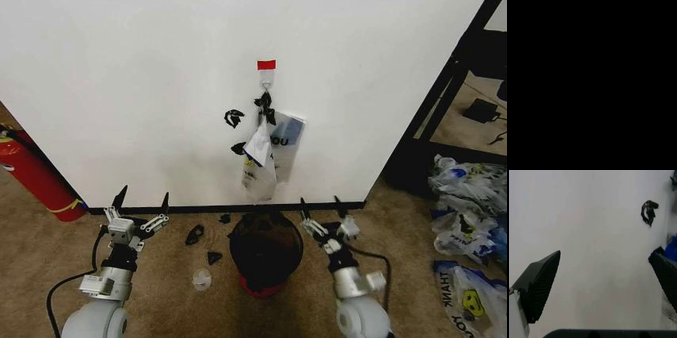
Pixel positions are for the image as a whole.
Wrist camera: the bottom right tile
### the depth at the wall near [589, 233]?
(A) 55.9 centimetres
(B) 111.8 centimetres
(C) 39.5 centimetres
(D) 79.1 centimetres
(C)

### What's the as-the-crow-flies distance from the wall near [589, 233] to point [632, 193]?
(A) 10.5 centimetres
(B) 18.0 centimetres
(B)

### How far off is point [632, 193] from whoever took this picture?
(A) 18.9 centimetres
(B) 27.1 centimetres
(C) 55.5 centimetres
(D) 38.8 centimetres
(D)

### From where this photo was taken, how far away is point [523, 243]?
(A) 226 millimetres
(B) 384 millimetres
(B)

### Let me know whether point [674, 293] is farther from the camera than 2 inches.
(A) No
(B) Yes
(B)

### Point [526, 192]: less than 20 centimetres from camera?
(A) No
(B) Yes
(A)

